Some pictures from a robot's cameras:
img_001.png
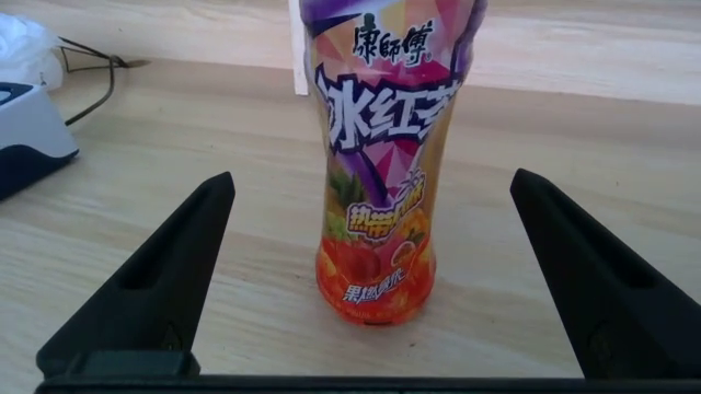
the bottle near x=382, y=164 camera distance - 12.6 cm
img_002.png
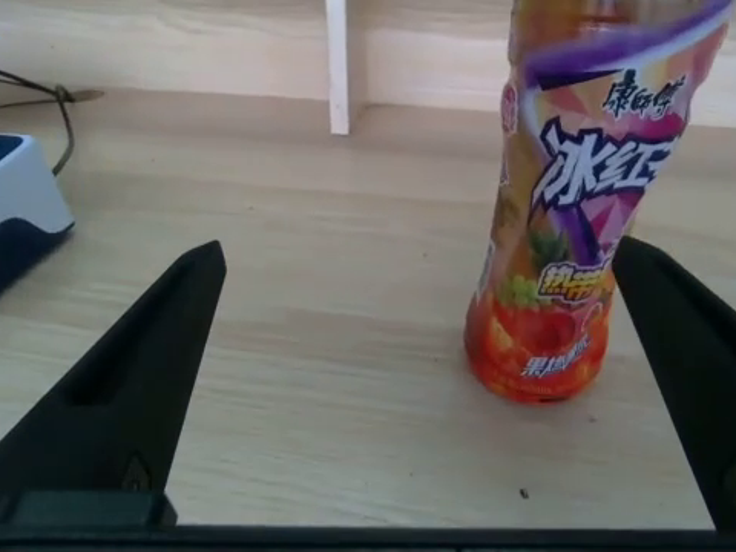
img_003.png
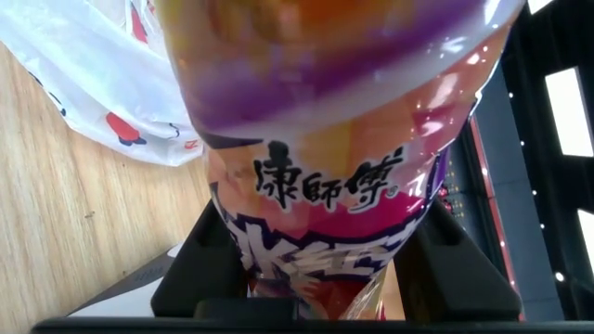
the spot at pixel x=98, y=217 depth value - 15.8 cm
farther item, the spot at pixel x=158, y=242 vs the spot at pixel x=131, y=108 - the spot at pixel x=158, y=242
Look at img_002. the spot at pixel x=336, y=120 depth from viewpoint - 48.9 cm
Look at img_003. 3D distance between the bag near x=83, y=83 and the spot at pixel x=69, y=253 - 7.8 cm
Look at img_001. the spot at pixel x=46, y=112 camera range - 30.1 cm
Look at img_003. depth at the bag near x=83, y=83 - 13.1 cm
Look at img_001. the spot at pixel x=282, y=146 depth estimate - 35.1 cm
